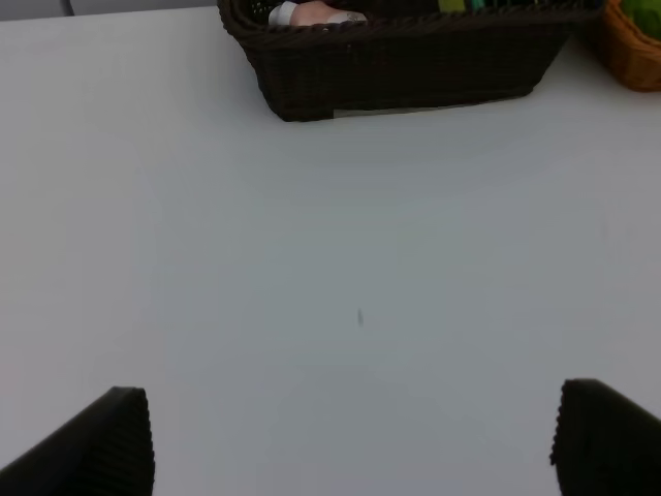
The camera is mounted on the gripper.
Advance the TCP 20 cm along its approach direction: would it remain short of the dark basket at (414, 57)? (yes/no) Yes.
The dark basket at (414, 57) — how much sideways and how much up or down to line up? Needs 5.8 cm to the right and 2.4 cm up to point at the dark basket at (414, 57).
